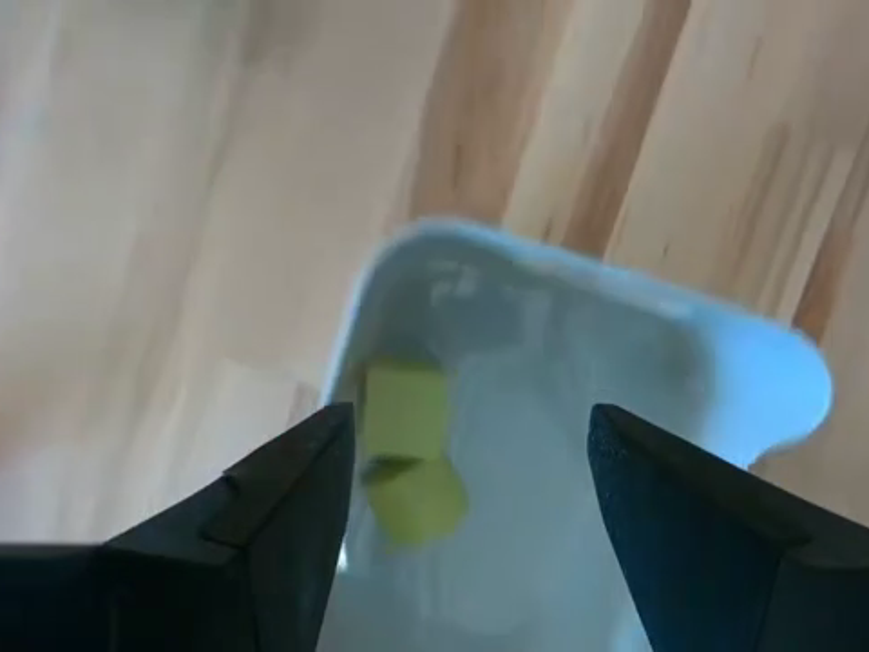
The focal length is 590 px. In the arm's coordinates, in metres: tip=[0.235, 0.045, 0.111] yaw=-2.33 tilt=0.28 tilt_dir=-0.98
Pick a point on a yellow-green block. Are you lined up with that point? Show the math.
Yellow-green block: pixel (402, 401)
Where the gripper would land: (437, 356)
Gap right in the picture ~ -0.014 m
Gap up in the picture ~ -0.013 m
Picture right, in the arm's axes = (cos(yaw), sin(yaw)) = (cos(-2.33), sin(-2.33)) = (-0.688, -0.725)
Picture up, in the arm's axes = (-sin(yaw), cos(yaw)) = (0.725, -0.688)
Move = gap right * picture right + gap up * picture up = -0.014 * (-0.688, -0.725) + (-0.013) * (0.725, -0.688) = (0.000, 0.019) m
New position = tip + move = (0.235, 0.045) + (0.000, 0.019) = (0.235, 0.064) m
Length of the move = sqrt(0.000**2 + 0.019**2) = 0.019 m
Lined up (within 0.02 m)? 0.019 < 0.02, so yes
